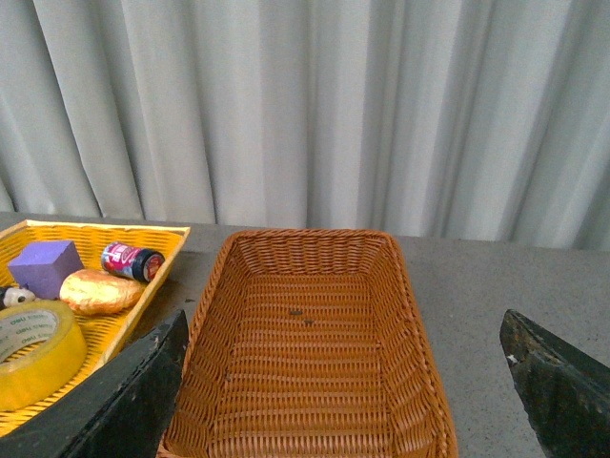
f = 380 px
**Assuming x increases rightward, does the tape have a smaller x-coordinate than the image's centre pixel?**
Yes

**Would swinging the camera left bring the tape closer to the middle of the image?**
Yes

